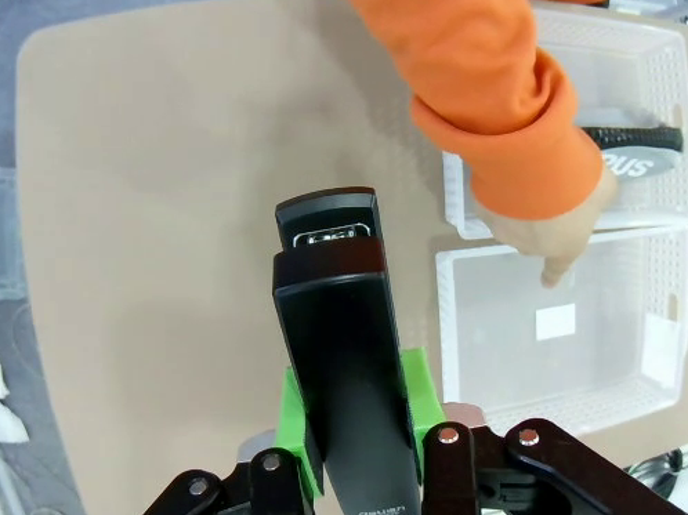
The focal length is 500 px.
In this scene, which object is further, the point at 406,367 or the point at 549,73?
the point at 549,73

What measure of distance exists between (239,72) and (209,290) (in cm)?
21.7

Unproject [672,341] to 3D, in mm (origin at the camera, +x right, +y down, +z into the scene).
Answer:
(377, 99, 486)

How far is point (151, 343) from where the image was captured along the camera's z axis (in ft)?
1.60

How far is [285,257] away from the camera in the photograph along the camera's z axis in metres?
0.12

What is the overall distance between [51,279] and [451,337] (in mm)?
413

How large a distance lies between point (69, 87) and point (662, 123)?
2.120ft

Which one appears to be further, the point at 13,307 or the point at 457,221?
the point at 13,307

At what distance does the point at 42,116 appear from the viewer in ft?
1.45

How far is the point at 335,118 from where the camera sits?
0.47 m

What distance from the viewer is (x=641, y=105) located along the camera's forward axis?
19.65 inches

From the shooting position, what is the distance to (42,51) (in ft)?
1.42

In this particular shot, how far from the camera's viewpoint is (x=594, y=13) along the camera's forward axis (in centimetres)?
46.9

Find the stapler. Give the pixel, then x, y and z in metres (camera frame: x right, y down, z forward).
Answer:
(329, 319), at (-0.003, 0.015, 0.117)

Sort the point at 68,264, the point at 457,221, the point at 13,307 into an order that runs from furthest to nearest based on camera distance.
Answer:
1. the point at 13,307
2. the point at 68,264
3. the point at 457,221

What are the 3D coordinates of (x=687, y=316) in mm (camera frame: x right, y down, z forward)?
(383, 69, 466)

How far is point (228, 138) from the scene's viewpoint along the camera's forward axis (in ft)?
1.53

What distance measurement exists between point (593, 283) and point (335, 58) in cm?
37.5
